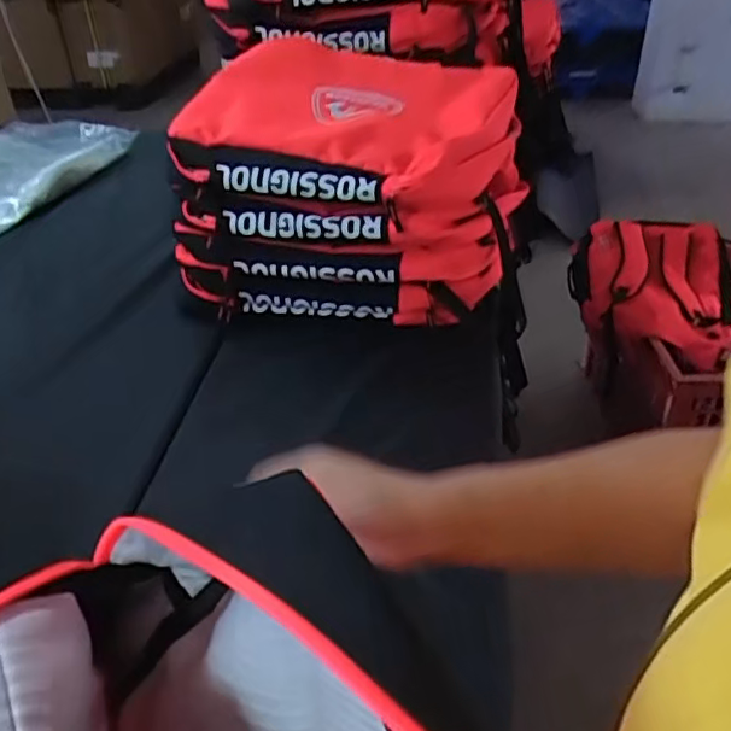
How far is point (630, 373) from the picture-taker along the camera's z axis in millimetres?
1938

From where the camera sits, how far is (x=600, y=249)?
6.356ft

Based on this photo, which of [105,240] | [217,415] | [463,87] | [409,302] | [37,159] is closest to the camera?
[217,415]

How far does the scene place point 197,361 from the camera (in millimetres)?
1183

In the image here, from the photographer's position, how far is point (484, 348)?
105.8cm

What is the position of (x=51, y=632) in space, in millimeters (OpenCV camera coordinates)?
(-128, 108, 284)

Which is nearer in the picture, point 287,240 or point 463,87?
point 287,240

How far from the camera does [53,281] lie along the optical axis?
1.50 m

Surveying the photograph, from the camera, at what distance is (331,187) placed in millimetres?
946

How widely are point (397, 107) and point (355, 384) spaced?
460 millimetres

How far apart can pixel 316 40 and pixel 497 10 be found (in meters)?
0.35

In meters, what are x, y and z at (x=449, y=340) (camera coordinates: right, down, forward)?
(0.128, -0.038, 1.068)

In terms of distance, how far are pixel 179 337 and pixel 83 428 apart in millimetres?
230

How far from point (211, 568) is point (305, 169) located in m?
0.77

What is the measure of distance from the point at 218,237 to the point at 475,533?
0.71m

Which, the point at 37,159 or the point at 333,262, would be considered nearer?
the point at 333,262

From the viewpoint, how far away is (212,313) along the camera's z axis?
1.12m

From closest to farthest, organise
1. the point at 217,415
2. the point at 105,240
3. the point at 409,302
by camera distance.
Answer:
1. the point at 217,415
2. the point at 409,302
3. the point at 105,240

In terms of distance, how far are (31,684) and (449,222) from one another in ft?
2.63

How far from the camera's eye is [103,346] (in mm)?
1182

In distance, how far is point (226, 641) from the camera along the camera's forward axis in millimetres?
305

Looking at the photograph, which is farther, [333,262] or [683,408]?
[683,408]

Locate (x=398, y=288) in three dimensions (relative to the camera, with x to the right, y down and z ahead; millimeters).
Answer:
(48, -110, 1005)
